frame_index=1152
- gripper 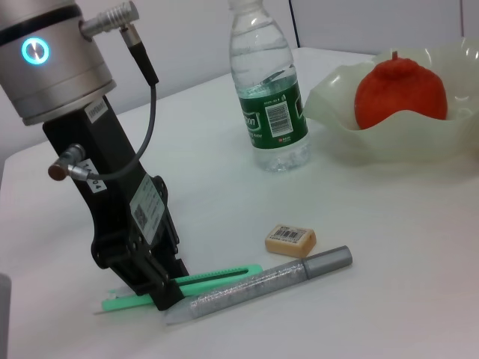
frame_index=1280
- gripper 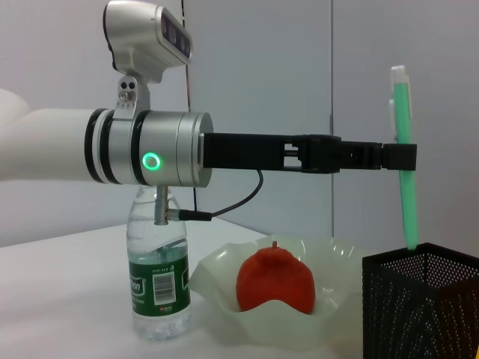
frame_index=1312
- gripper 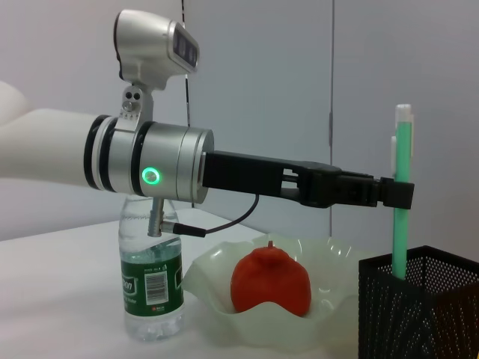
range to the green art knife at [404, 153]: 32.4 centimetres.
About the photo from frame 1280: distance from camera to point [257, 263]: 49.1 centimetres.
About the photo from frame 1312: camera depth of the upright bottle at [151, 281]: 43.0 centimetres.
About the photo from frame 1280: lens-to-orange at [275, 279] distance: 47.4 centimetres.
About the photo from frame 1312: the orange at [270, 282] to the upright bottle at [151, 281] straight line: 11.9 centimetres.
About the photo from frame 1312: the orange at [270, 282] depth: 46.3 centimetres.
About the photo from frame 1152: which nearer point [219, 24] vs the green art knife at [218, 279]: The green art knife at [218, 279].
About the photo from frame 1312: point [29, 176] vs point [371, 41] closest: Point [29, 176].
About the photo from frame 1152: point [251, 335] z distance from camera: 27.7 centimetres.
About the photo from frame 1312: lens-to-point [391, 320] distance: 31.6 centimetres.
